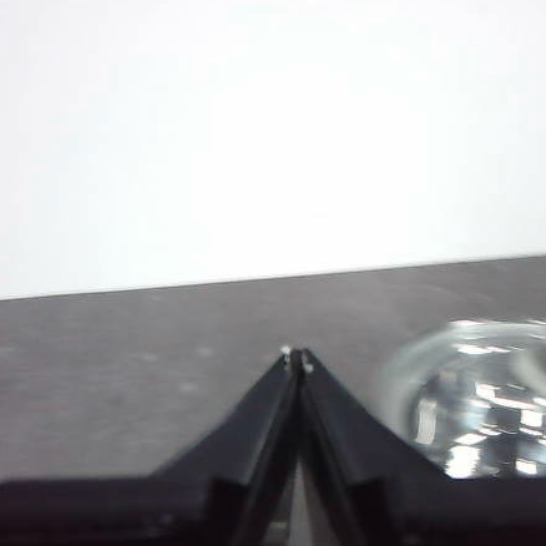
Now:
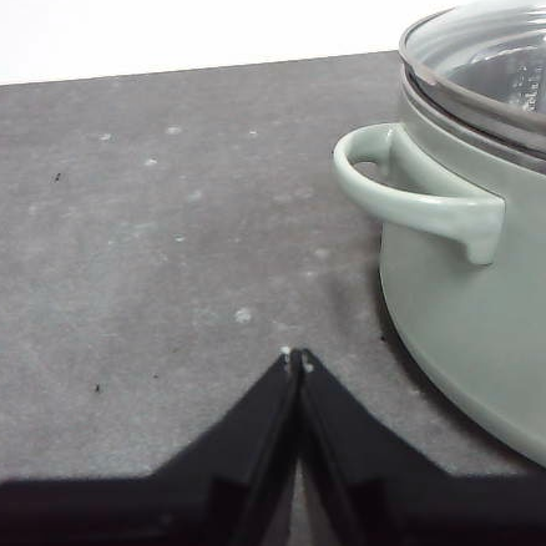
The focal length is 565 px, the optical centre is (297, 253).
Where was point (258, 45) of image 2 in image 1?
[273, 263]
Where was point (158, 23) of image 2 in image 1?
[193, 248]
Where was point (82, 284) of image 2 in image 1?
hidden
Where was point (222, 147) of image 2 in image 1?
[243, 373]
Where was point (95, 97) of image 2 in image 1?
[138, 311]
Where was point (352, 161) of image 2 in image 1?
hidden
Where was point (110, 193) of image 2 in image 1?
[155, 421]
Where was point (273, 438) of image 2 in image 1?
on the gripper
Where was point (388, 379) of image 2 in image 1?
out of view
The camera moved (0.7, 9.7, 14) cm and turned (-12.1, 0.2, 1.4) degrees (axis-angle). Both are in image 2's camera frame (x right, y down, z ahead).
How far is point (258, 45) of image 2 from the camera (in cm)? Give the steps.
In image 1: (273, 263)
Lens distortion: small
Corrected for the turn = (273, 263) rotated by (12.1, -0.2, -1.4) degrees = (269, 143)
Disparity in y = 143 - 45 = 98 px
Pixels from centre = 143 - 253 = -110 px
Depth = (focal length * move down - pixels from centre * move ahead) / disparity = (565 * 9.7 - (-110) * 14) / 98 = (5480.5 - (-1540)) / 98 = 7020.5 / 98 = 71.6 cm
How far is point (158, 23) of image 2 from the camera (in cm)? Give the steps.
In image 1: (193, 248)
Lens distortion: small
Corrected for the turn = (193, 248) rotated by (12.1, -0.2, -1.4) degrees = (187, 129)
Disparity in y = 129 - 23 = 106 px
Pixels from centre = 129 - 253 = -124 px
Depth = (focal length * move down - pixels from centre * move ahead) / disparity = (565 * 9.7 - (-124) * 14) / 106 = (5480.5 - (-1736)) / 106 = 7216.5 / 106 = 68.1 cm
